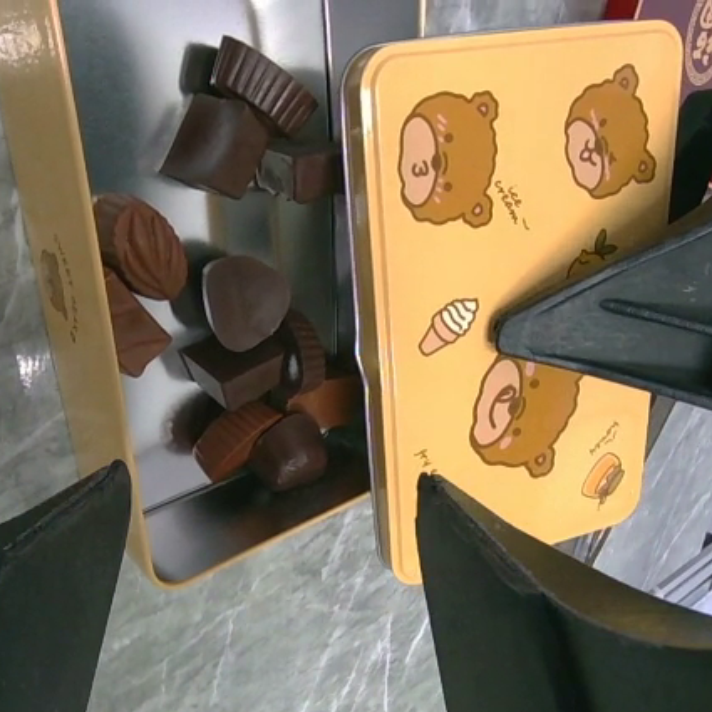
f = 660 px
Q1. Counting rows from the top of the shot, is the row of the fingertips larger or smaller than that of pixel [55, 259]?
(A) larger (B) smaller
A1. A

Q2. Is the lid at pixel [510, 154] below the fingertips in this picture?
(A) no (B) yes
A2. A

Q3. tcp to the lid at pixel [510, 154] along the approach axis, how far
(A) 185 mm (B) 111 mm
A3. B

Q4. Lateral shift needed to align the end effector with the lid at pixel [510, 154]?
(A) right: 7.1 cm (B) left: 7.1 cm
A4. A

